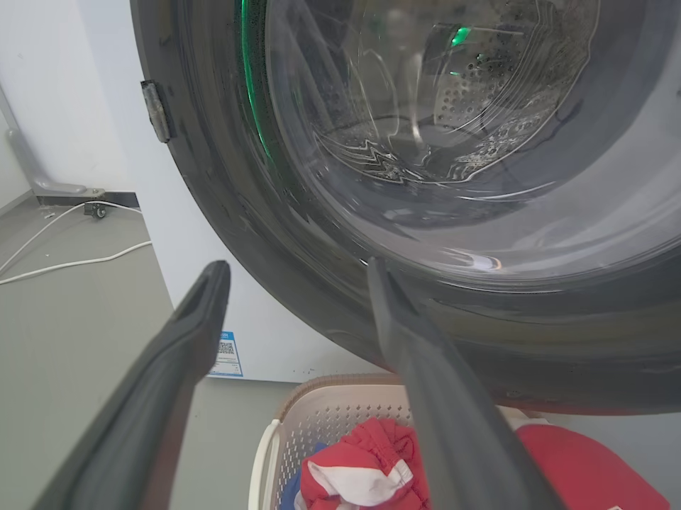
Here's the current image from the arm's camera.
Input: Which is closer to the camera if you compare the spot at pixel (501, 185) and the dark skirting strip at pixel (122, 199)?
Output: spot at pixel (501, 185)
Input: Need depth of the spot at pixel (509, 208) from the camera. Report lengths in centimeters. Roughly is fine. Number only.
Output: 36
Input: What distance is there between the spot at pixel (501, 185) and the dark skirting strip at pixel (122, 199), in centimeters? Roughly is fine. Number only.
Output: 105
